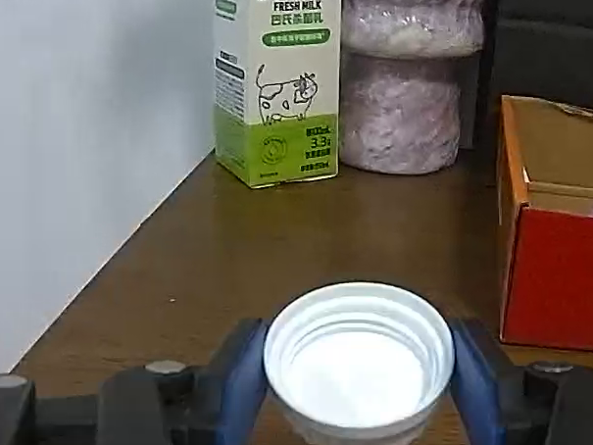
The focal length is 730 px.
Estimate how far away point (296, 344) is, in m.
0.134
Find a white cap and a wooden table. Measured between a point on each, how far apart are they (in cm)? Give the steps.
White cap: at (359, 376), depth ≈ 13.1 cm
Wooden table: at (385, 238), depth ≈ 45.8 cm
Difference across the image ≈ 1.9 cm
Depth difference = 45.8 - 13.1 = 32.7 cm
Distance = sqrt(difference across the image^2 + depth difference^2) = sqrt(1.9^2 + 32.7^2) = 32.8 cm
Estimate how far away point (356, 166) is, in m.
0.579
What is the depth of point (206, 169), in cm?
55.8
